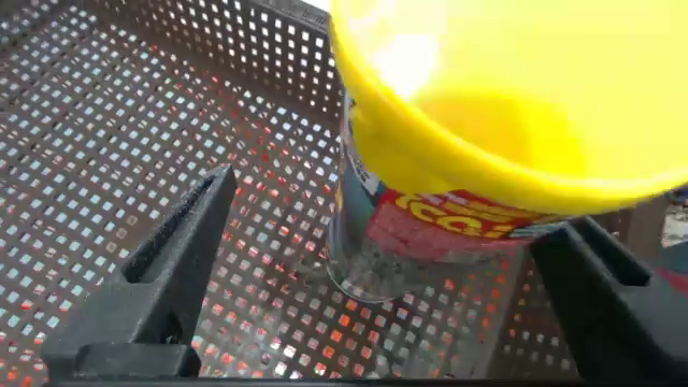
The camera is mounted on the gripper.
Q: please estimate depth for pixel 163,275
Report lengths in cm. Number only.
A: 8.0
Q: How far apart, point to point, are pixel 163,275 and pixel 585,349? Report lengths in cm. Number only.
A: 10.2
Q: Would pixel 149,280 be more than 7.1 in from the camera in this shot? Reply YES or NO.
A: NO
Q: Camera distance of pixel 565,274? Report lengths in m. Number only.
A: 0.095
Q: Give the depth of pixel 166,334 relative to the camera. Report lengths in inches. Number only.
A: 3.1
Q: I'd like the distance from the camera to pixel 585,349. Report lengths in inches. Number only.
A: 3.4
